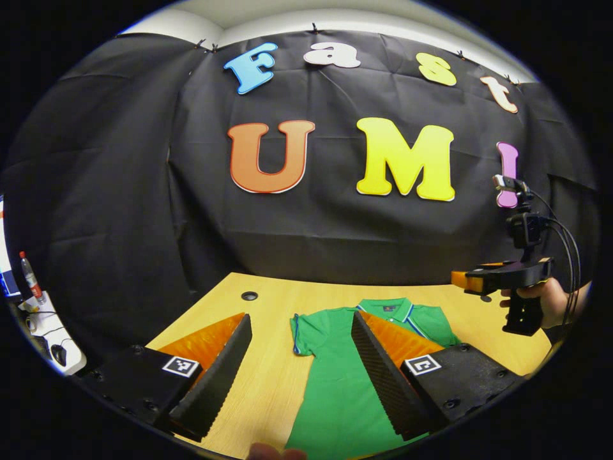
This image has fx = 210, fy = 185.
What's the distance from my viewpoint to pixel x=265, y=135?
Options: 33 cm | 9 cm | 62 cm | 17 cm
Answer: 62 cm
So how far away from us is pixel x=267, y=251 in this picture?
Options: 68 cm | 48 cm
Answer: 68 cm
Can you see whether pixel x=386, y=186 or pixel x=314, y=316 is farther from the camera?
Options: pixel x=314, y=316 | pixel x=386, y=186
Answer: pixel x=386, y=186
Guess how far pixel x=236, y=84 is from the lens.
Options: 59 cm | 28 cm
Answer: 59 cm
